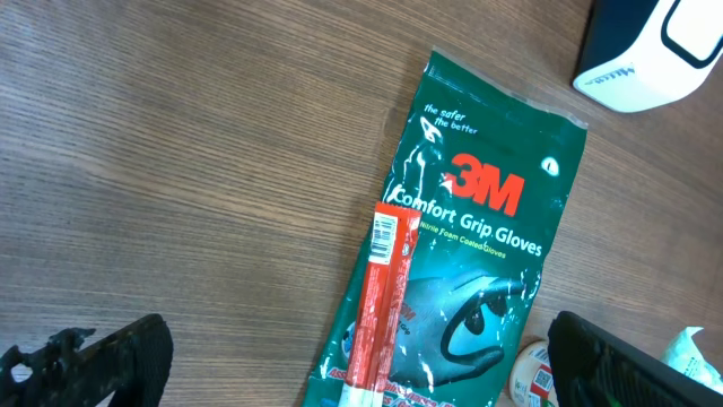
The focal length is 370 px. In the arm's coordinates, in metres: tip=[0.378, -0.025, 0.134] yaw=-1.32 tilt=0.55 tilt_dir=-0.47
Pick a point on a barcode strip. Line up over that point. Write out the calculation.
Barcode strip: at (385, 222)
Going straight down, the gripper lands at: (271, 244)
Offset right in the picture ≈ 0.072 m
Offset up in the picture ≈ 0.015 m
Picture right, in the arm's axes = (cos(yaw), sin(yaw)) = (cos(-1.32), sin(-1.32)) = (0.248, -0.969)
Picture up, in the arm's axes = (-sin(yaw), cos(yaw)) = (0.969, 0.248)
Move = offset right · picture right + offset up · picture up = 0.072 · (0.248, -0.969) + 0.015 · (0.969, 0.248) = (0.032, -0.066) m
Target = tip + move = (0.378, -0.025) + (0.032, -0.066) = (0.410, -0.091) m
Distance to move = √(0.032² + (-0.066)²) = 0.073 m
Lined up before the move (within 0.02 m)? 0.073 ≥ 0.02, so no
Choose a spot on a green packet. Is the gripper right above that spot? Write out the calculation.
Green packet: at (486, 163)
Going straight down, the gripper lands at: (271, 244)
Offset right in the picture ≈ 0.144 m
Offset up in the picture ≈ 0.055 m
Picture right, in the arm's axes = (cos(yaw), sin(yaw)) = (cos(-1.32), sin(-1.32)) = (0.248, -0.969)
Picture up, in the arm's axes = (-sin(yaw), cos(yaw)) = (0.969, 0.248)
Move = offset right · picture right + offset up · picture up = 0.144 · (0.248, -0.969) + 0.055 · (0.969, 0.248) = (0.089, -0.126) m
Target = tip + move = (0.378, -0.025) + (0.089, -0.126) = (0.467, -0.151) m
Distance to move = √(0.089² + (-0.126)²) = 0.154 m
Lined up (within 0.02 m)? 0.154 ≥ 0.02, so no
